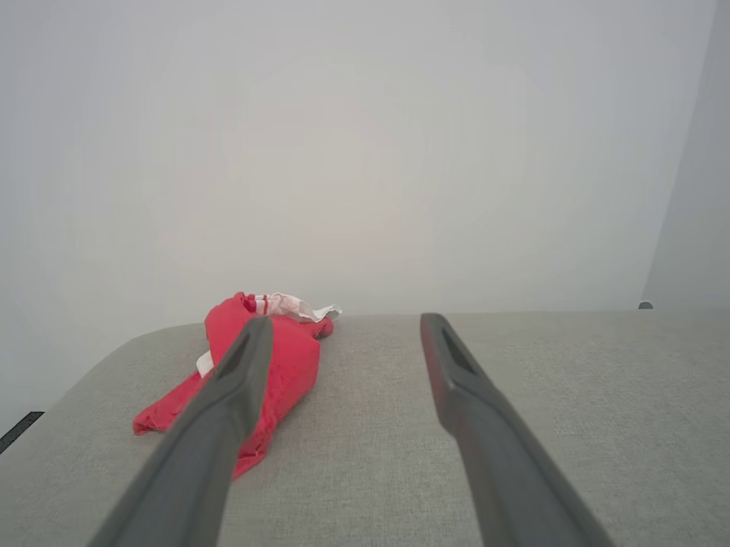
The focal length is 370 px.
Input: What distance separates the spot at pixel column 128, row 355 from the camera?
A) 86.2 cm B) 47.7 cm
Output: B
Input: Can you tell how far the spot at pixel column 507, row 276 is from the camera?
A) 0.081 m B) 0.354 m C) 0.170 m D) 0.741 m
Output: D
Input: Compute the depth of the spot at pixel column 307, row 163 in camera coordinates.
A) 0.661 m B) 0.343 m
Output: A
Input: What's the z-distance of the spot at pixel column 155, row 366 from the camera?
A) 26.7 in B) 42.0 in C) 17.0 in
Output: C
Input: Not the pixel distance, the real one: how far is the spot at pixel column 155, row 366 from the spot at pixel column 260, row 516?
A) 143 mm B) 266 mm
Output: B
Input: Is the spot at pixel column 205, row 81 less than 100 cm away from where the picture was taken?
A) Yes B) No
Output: A
